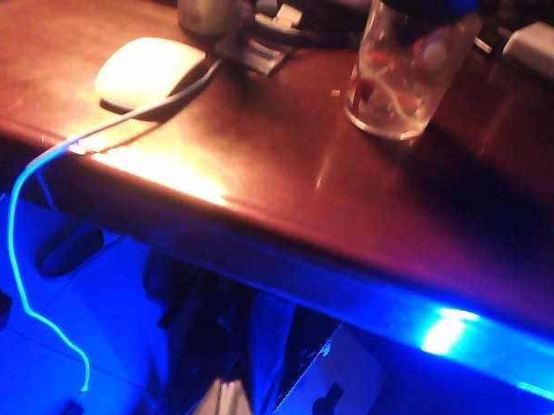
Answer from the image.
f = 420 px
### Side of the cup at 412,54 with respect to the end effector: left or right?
right

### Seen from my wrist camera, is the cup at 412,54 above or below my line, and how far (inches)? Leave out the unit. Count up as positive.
1.5

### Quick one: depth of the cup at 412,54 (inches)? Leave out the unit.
11.7

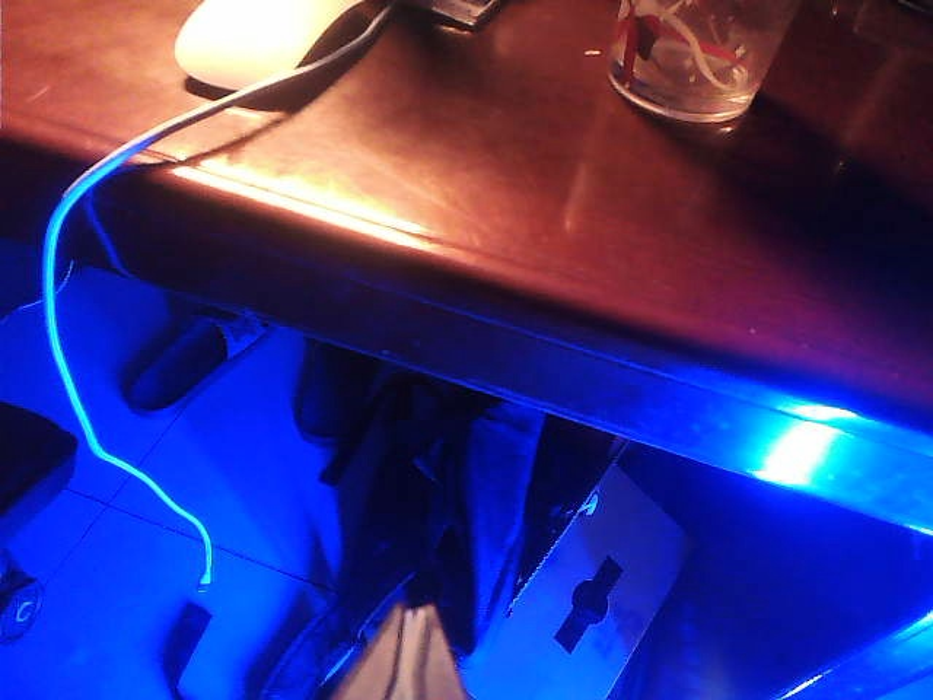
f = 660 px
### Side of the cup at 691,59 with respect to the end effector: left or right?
right

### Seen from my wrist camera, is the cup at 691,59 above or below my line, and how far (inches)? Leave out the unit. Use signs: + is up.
2.0

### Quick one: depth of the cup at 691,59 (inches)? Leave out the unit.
11.5

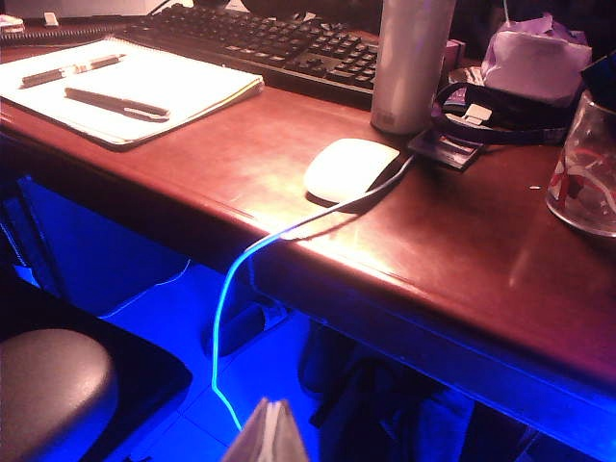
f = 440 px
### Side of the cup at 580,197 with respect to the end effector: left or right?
right

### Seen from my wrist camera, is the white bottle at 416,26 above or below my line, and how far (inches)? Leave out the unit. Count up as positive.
1.9

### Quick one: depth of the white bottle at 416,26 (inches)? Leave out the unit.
15.9

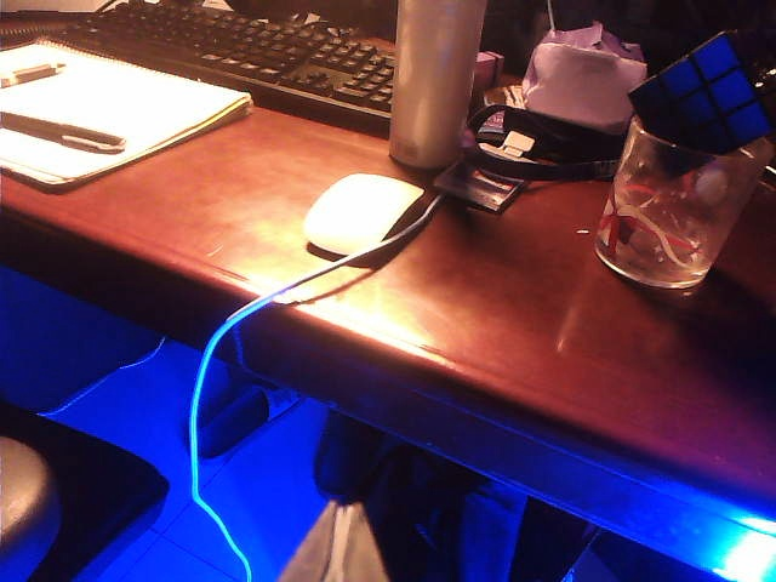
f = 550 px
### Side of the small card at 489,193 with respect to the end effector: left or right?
right

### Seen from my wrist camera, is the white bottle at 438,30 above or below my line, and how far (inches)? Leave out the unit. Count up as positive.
2.0

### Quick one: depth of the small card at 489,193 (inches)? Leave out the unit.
17.3

